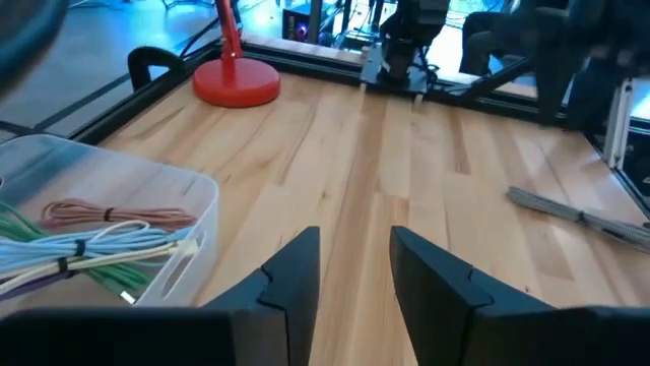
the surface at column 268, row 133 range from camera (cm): 49
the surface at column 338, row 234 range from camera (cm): 35
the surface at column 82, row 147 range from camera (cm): 29
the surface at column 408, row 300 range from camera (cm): 9
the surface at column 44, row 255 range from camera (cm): 22
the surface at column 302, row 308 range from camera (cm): 7
